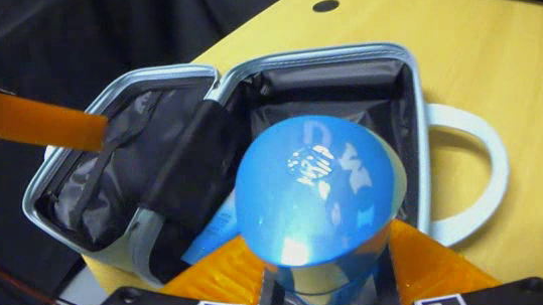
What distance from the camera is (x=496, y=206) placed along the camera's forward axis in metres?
0.197

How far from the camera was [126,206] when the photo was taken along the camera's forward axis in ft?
1.021

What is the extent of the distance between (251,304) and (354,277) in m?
0.032

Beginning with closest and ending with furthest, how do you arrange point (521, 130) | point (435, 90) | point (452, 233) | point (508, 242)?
1. point (452, 233)
2. point (508, 242)
3. point (521, 130)
4. point (435, 90)

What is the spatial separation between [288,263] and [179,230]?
23.1cm

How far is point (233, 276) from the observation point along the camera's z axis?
10.4 cm

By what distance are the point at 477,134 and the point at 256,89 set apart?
26.3 cm

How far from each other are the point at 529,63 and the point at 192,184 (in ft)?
1.477

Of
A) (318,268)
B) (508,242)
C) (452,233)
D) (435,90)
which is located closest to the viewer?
(318,268)

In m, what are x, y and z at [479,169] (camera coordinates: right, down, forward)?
(0.206, 0.031, 0.283)

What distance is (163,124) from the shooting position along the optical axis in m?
0.400

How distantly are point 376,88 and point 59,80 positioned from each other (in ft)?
2.574

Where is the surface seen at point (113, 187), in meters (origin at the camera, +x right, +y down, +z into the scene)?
(-0.178, 0.054, 0.336)

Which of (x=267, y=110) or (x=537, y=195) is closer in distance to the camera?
(x=537, y=195)

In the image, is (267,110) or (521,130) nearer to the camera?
(521,130)

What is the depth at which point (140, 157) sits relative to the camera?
0.364 m

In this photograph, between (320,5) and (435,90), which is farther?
(320,5)

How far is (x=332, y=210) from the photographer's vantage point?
7.0 cm

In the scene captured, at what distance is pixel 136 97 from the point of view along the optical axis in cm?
47.0

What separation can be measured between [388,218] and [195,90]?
1.263 ft

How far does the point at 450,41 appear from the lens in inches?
15.98

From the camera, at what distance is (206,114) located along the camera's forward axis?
0.337 m

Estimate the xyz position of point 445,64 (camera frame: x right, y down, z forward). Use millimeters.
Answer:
(239, -129, 384)
